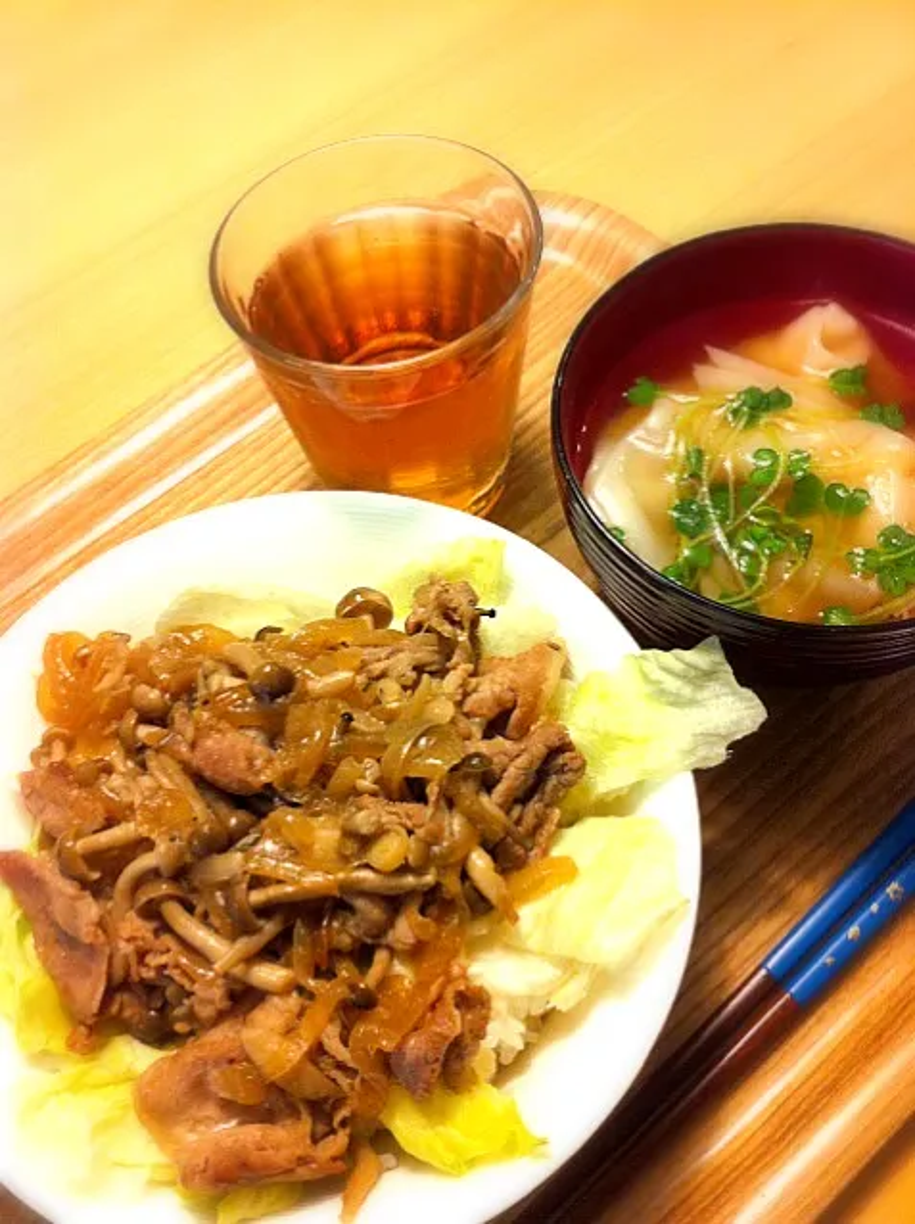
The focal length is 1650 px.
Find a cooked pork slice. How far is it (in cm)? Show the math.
Position in the image: (229, 1123)
Endpoints: (144, 1073), (336, 1173)
Size in the image = √((336 − 144)² + (1173 − 1073)²) = 216 px
Physical size ≈ 4.8 cm
Depth = focal length × physical size ÷ size in the image = 1650 × 4.8 ÷ 216 = 36.7 cm
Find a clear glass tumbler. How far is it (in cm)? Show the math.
Position in the image: (388, 309)
Endpoints: (342, 144), (445, 501)
Size in the image = √((445 − 342)² + (501 − 144)²) = 372 px
Physical size ≈ 11.2 cm
Depth = focal length × physical size ÷ size in the image = 1650 × 11.2 ÷ 372 = 49.7 cm
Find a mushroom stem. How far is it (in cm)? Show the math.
Position in the image: (221, 950)
Endpoints: (162, 910), (288, 990)
Size in the image = √((288 − 162)² + (990 − 910)²) = 149 px
Physical size ≈ 3.4 cm
Depth = focal length × physical size ÷ size in the image = 1650 × 3.4 ÷ 149 = 37.7 cm
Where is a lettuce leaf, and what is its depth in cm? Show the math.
Position in the image: (578, 925)
Endpoints: (484, 1044), (664, 829)
Size in the image = √((664 − 484)² + (1044 − 829)²) = 280 px
Physical size ≈ 6.4 cm
Depth = focal length × physical size ÷ size in the image = 1650 × 6.4 ÷ 280 = 37.7 cm
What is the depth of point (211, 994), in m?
0.369
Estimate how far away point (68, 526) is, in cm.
52.5
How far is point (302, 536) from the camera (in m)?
0.453
